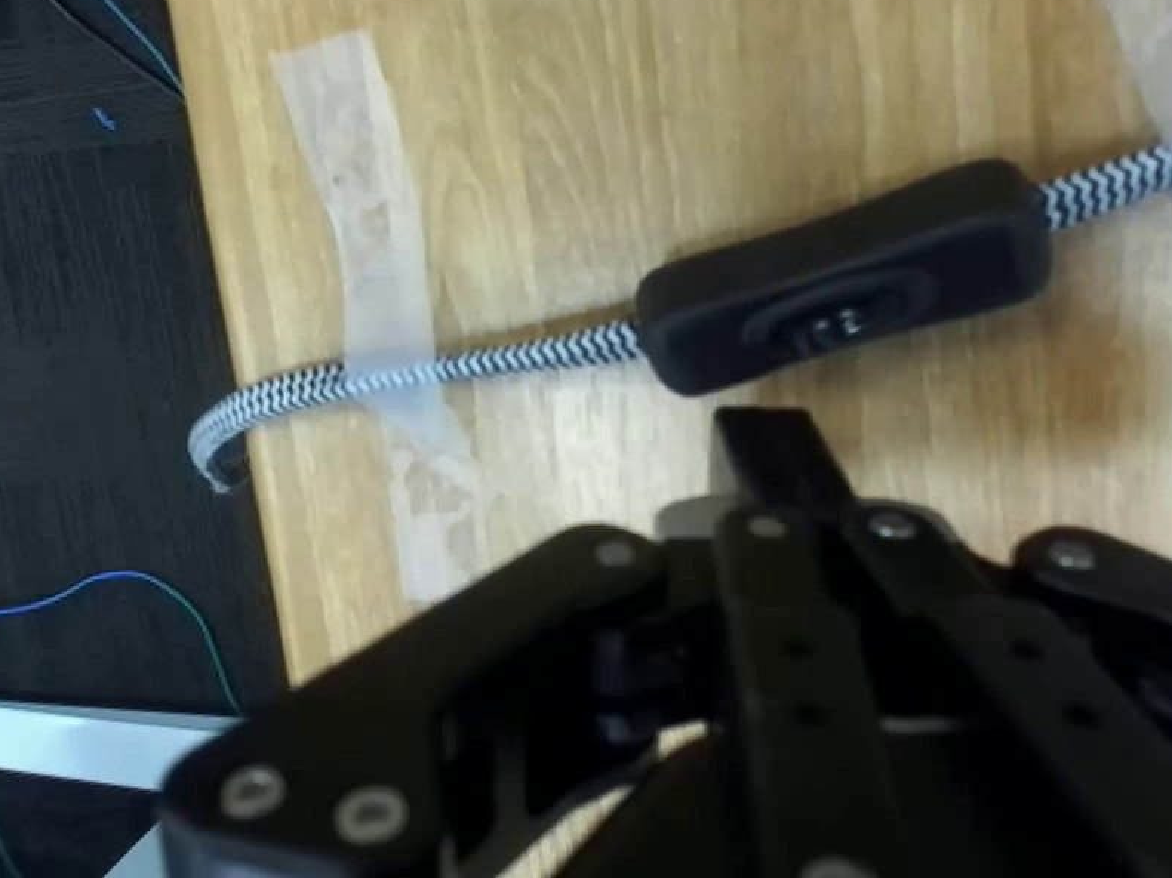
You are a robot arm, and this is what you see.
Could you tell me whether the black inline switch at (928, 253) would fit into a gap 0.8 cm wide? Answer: no
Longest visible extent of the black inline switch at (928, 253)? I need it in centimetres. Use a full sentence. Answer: In the real world, the longest dimension of the black inline switch at (928, 253) is about 5.6 cm.
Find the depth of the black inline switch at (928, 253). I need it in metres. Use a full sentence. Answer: The black inline switch at (928, 253) sits 0.143 m from the camera.
